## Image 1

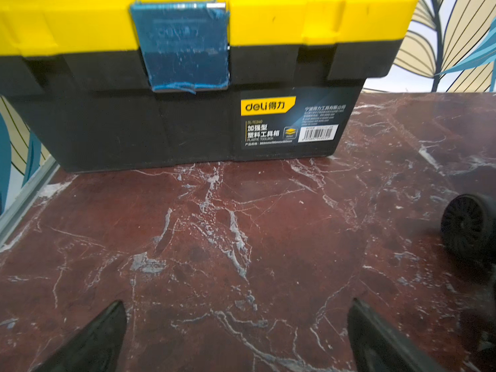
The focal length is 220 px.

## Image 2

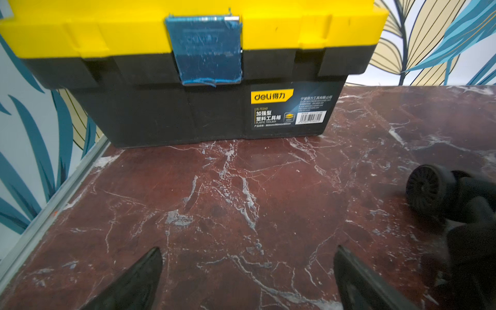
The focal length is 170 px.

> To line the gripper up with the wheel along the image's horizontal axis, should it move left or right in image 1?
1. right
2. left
1
